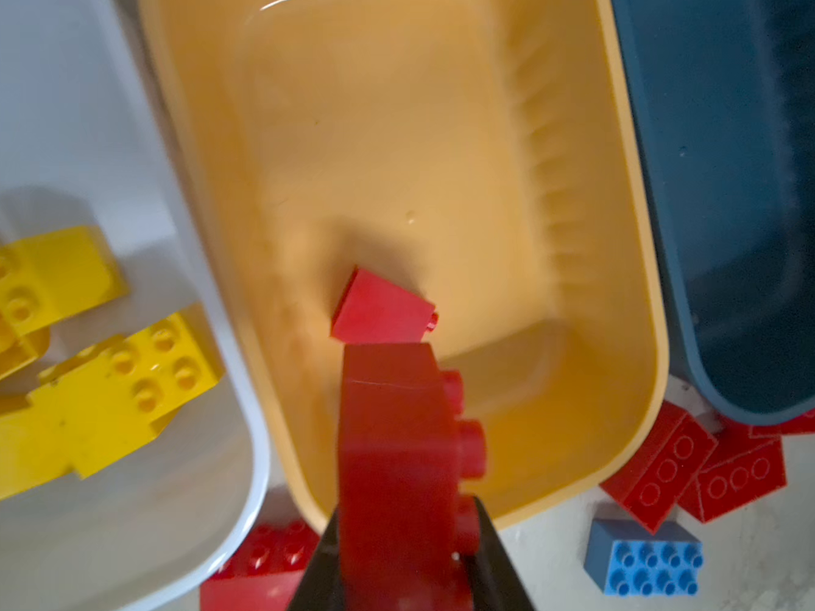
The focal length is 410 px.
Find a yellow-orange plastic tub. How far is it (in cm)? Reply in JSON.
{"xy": [390, 73], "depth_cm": 19.6}
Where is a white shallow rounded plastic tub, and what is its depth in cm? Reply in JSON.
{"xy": [0, 126], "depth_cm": 17.2}
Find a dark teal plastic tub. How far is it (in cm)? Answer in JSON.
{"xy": [776, 27], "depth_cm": 23.6}
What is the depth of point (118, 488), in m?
0.19
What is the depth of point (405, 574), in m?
0.07
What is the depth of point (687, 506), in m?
0.25
